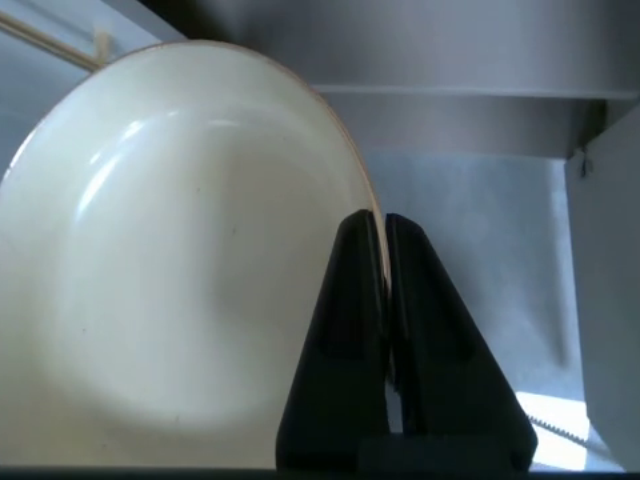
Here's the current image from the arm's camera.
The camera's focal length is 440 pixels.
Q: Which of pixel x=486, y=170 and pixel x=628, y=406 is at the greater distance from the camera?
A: pixel x=486, y=170
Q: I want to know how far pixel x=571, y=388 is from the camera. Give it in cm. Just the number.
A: 73.7
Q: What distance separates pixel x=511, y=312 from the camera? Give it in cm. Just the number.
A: 77.2
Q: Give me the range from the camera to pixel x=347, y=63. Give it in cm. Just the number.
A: 46.0
